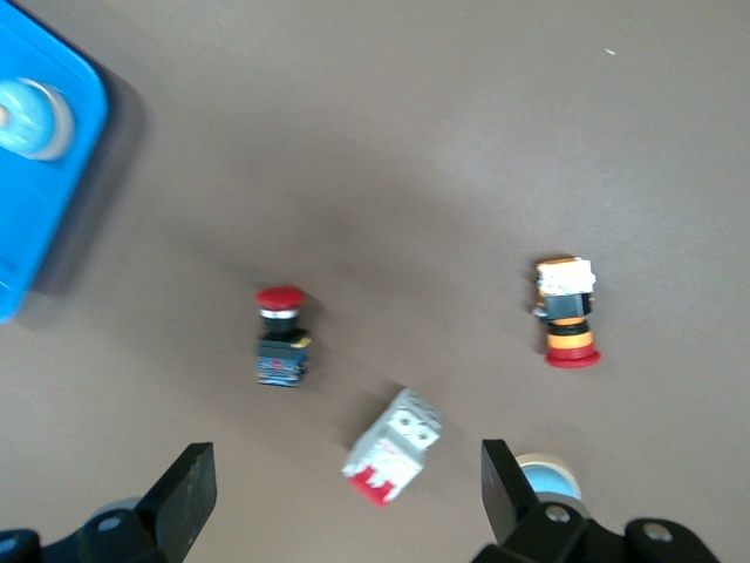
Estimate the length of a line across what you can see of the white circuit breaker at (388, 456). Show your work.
Real span ≈ 8.6 cm
Opposite edges: (359, 490), (432, 407)
Span in the image = √((432 - 359)² + (490 - 407)²) = 111 px
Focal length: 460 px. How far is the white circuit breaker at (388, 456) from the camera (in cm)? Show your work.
Depth = focal length × real span / span in the image = 460 × 8.6 / 111 = 35.6 cm
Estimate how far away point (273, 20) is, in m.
0.347
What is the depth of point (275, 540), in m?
0.441
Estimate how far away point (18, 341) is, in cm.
45.6
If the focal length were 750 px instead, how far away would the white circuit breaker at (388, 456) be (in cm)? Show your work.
Depth = focal length × real span / span in the image = 750 × 8.6 / 111 = 58.1 cm
